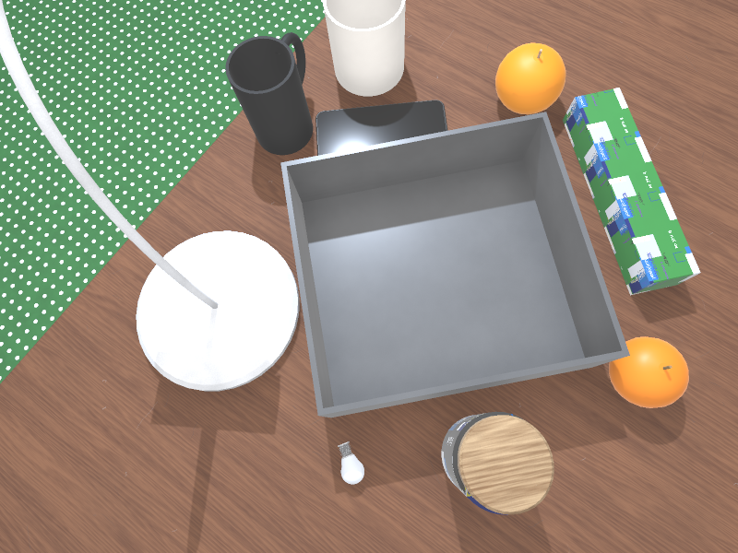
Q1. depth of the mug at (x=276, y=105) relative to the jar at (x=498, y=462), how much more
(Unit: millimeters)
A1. 134 millimeters

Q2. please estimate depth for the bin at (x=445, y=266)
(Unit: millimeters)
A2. 502 millimeters

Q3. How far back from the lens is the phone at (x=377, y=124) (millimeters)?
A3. 549 millimeters

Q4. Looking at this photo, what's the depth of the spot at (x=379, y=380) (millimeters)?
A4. 472 millimeters

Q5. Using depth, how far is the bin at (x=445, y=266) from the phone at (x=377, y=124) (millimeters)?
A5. 179 millimeters

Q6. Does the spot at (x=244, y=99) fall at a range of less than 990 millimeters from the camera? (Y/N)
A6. Y

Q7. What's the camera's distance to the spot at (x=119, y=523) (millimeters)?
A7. 450 millimeters

